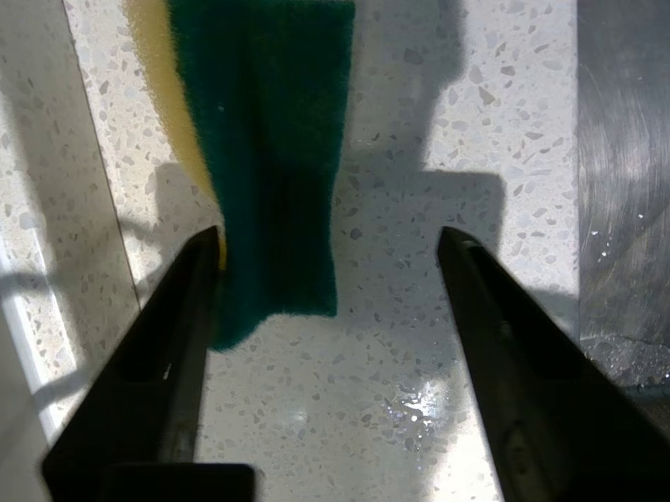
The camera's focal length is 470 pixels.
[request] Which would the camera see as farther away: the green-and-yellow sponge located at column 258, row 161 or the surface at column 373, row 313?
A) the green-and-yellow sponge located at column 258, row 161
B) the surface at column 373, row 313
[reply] B
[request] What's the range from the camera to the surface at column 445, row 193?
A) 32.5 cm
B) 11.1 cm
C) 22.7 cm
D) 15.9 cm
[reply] D
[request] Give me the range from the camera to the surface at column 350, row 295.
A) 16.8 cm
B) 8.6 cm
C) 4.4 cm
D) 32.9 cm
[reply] A
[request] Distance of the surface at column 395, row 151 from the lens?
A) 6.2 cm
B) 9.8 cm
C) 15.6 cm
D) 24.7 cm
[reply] C
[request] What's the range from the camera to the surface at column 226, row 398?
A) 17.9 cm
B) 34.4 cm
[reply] A
